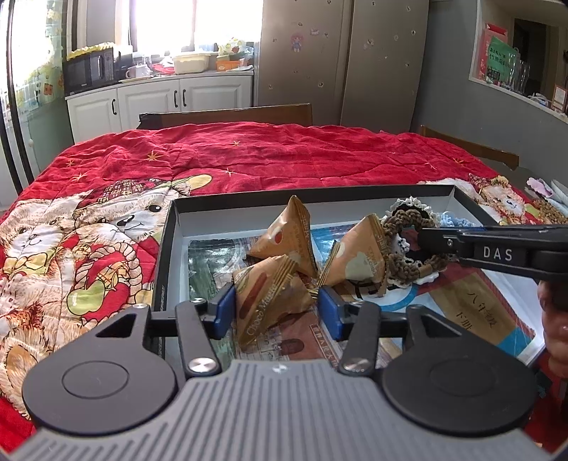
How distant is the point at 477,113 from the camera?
2.995 ft

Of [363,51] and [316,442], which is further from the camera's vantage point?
[363,51]

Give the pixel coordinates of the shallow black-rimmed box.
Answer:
(165, 255)

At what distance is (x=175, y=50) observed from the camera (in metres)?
1.58

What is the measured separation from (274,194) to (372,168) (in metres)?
0.22

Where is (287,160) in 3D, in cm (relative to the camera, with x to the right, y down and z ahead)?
(0.8, -9.3, 37.1)

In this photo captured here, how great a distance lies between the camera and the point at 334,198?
24.3 cm

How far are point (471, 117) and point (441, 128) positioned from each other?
0.739 ft

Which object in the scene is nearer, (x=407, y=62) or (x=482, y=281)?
(x=482, y=281)

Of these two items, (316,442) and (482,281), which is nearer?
(316,442)

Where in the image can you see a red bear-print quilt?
(107, 241)

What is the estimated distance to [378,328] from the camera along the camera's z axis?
79mm

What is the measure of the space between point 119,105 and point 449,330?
190.4 centimetres

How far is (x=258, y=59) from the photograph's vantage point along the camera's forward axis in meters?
1.07

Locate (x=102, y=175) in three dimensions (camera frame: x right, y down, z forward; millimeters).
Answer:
(-254, -72, 310)

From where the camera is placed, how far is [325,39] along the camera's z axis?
1044 mm

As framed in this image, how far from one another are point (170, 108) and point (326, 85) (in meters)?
0.97

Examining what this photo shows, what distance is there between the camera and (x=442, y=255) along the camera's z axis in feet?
0.61

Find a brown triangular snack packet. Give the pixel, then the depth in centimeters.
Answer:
(270, 301), 14.2 centimeters

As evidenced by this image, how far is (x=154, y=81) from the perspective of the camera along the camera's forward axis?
1338mm
